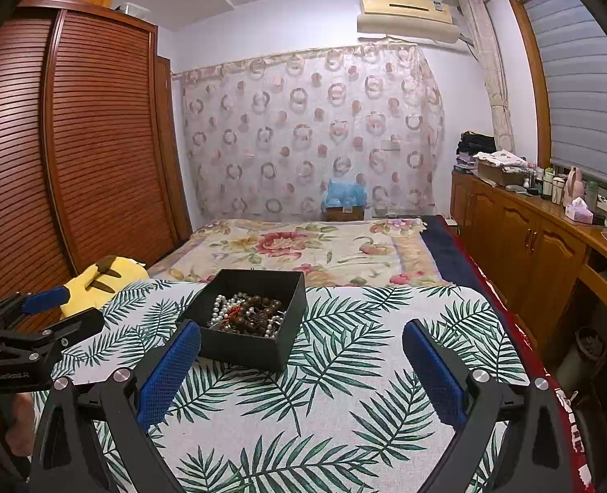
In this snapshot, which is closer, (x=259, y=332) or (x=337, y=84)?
(x=259, y=332)

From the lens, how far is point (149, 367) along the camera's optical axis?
0.069 m

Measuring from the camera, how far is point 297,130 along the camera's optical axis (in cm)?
195.0

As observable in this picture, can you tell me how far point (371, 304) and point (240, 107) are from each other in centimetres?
212.8

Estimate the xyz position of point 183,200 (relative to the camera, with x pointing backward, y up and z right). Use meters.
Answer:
(-2.203, 0.448, -1.155)

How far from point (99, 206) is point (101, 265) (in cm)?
37.1

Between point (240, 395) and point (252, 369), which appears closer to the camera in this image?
point (240, 395)

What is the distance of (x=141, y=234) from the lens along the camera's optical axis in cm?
108.5

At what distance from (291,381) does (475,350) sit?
0.722 feet

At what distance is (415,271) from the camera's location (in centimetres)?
90.7

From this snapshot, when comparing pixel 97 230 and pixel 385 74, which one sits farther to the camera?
pixel 385 74

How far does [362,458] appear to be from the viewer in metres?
0.149

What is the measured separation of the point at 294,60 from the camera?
1689 millimetres

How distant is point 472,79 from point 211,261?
250.4 cm

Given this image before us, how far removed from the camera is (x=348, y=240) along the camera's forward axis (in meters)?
1.241

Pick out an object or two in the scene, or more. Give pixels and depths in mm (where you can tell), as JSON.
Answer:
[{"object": "floral cover", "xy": [302, 246], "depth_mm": 1223}, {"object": "black open box", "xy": [245, 349], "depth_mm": 240}, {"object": "yellow plush toy", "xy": [99, 279], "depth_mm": 593}, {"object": "wooden cabinet", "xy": [538, 238]}, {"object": "leaf-print tablecloth", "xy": [335, 405], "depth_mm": 206}]

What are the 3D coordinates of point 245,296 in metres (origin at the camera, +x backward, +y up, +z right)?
(-0.367, -0.076, -0.087)

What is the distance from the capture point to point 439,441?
14.6 cm
